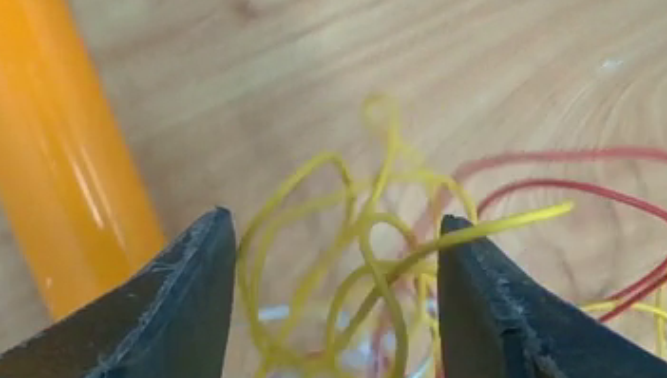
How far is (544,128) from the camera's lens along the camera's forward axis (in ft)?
0.82

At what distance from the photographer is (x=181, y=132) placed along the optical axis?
22.1 centimetres

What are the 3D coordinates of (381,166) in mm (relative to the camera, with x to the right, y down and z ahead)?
(14, -7, 235)

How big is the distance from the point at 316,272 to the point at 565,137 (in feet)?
0.29

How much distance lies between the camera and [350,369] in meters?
0.23

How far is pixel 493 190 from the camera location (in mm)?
244

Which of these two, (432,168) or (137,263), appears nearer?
(137,263)

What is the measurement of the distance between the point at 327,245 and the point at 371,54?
5.6 cm

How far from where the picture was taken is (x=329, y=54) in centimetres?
23.3

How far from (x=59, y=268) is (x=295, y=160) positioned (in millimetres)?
71

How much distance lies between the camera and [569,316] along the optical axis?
10.0 centimetres

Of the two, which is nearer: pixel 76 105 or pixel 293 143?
pixel 76 105

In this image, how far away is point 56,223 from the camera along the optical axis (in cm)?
18.6

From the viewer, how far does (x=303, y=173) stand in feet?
0.75

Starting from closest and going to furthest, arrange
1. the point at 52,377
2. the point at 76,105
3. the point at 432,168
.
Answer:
the point at 52,377
the point at 76,105
the point at 432,168

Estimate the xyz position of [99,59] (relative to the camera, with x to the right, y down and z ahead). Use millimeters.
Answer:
(-62, -34, 216)

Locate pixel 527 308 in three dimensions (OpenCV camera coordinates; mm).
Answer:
(23, 14, 100)

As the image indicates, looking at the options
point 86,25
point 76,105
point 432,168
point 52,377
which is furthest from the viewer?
point 432,168

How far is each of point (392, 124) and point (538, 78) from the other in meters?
0.05

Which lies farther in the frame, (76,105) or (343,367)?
(343,367)

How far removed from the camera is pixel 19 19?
183 mm

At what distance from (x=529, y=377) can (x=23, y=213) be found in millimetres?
137

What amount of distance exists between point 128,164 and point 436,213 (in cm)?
9.0
